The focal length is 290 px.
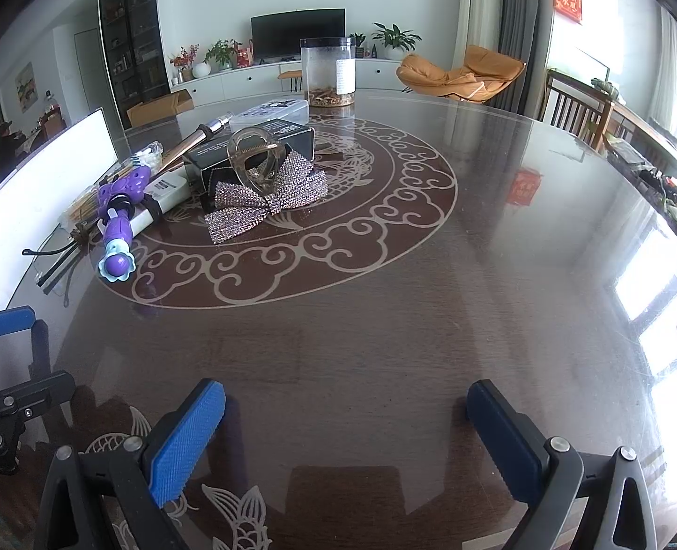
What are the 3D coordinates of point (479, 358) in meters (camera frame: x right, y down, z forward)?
(0.067, 0.038, 0.121)

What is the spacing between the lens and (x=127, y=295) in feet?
0.50

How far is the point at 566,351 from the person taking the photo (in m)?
0.12

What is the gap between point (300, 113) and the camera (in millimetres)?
315

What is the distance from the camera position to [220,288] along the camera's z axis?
0.502 ft

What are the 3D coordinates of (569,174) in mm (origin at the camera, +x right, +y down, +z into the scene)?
(314, -147, 285)

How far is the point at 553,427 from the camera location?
3.66 inches

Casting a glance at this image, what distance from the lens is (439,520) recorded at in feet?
0.24

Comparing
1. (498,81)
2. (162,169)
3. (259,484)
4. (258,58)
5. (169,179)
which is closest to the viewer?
(259,484)

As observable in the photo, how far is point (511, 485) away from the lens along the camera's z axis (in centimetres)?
5.6

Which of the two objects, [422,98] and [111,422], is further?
[422,98]

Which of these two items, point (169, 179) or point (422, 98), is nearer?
point (169, 179)

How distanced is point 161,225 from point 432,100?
51.3cm

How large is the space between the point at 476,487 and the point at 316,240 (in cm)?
15.8

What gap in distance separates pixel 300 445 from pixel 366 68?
290.5 centimetres

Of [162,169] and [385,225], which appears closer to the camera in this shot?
[385,225]

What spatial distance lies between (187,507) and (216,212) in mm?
165

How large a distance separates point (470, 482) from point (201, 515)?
109mm

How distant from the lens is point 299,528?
7.4cm

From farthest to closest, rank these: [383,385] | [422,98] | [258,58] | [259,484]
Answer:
[258,58] → [422,98] → [383,385] → [259,484]

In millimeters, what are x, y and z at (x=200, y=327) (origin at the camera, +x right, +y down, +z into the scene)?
(-72, 26, 136)

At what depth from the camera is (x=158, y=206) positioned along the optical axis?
191 millimetres

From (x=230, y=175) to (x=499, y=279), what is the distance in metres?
0.20
